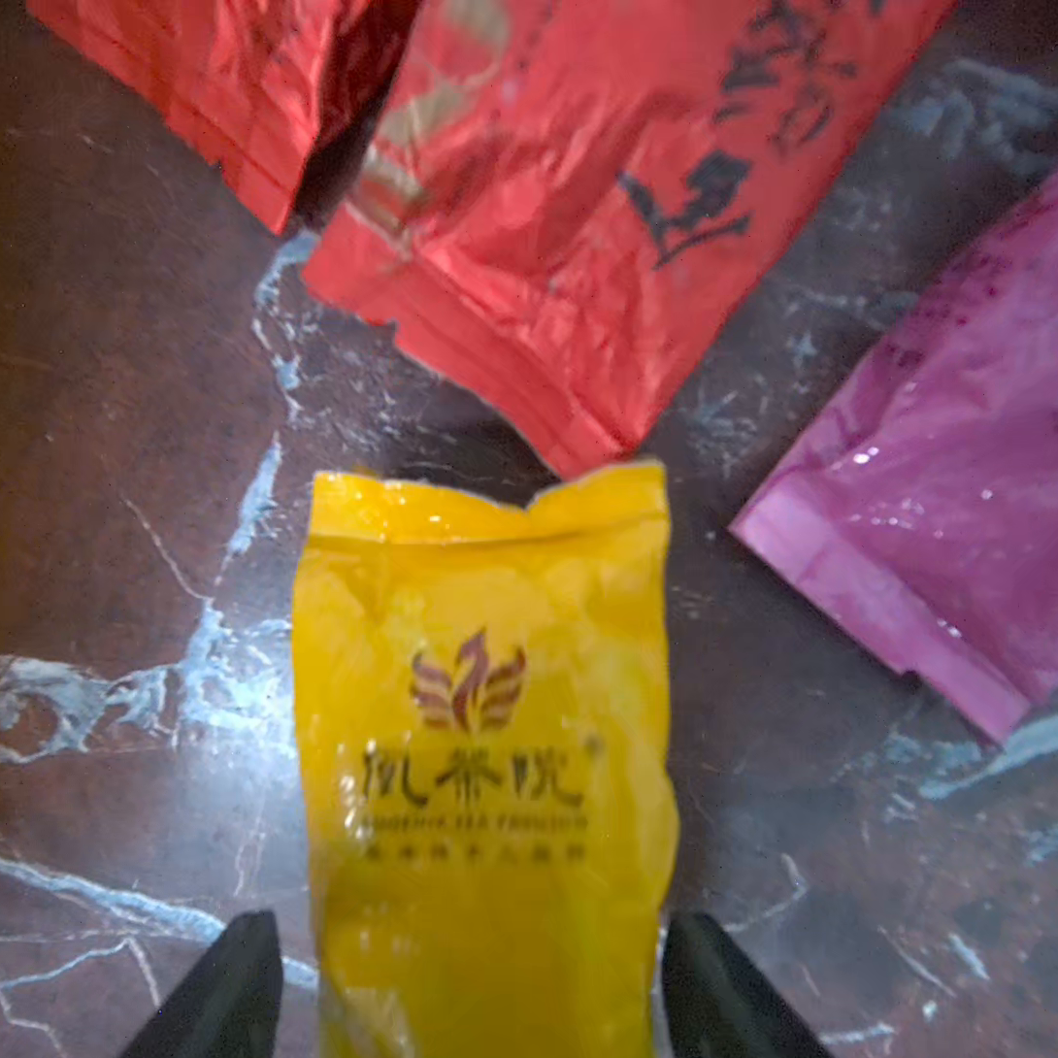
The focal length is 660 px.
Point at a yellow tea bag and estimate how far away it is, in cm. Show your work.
Location: (480, 616)
Opposite edges: (309, 824), (676, 813)
Size in pixels = sqrt((676 - 309)^2 + (824 - 813)^2) = 367 px
Physical size: about 5.1 cm
Distance from the camera = focal length * physical size / size in pixels = 660 * 5.1 / 367 = 9.2 cm
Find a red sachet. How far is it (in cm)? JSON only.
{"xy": [611, 151], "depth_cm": 8.0}
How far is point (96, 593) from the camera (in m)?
0.127
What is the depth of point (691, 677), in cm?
11.7
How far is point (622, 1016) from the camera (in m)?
0.086
